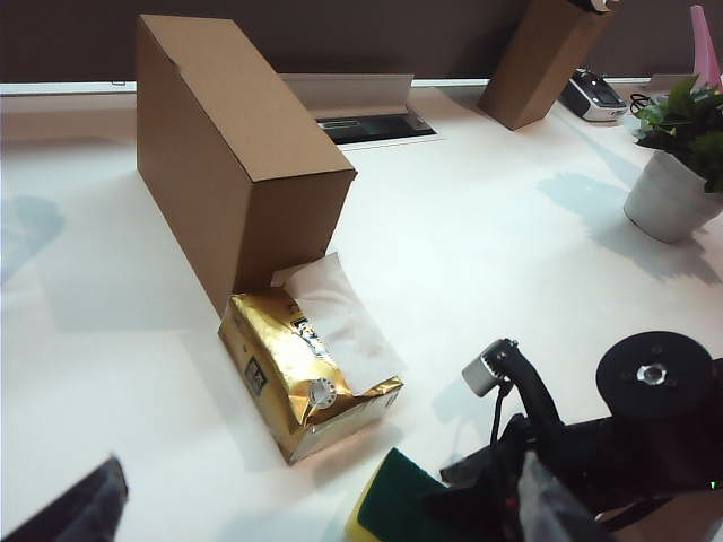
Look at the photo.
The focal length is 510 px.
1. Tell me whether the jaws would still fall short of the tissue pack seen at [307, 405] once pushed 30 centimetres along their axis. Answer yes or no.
no
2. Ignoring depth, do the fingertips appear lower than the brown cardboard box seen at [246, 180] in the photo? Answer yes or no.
Yes.
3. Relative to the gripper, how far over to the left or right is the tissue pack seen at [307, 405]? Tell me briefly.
Roughly 4.0 centimetres to the left.
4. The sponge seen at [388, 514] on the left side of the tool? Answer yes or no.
no
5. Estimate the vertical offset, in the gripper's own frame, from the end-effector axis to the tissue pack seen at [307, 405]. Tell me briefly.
Go 19.3 centimetres down.
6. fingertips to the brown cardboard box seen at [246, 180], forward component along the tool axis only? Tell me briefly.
Approximately 28.2 centimetres.
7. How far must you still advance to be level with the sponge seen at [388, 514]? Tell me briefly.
The sponge seen at [388, 514] is 17.9 centimetres ahead.
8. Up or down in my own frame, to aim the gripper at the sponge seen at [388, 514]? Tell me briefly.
The gripper should go down.
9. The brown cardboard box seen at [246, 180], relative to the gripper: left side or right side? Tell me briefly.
That's left.
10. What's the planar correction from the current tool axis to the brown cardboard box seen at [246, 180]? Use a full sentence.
The gripper should go 8.1 centimetres to the left and 3.9 centimetres down.
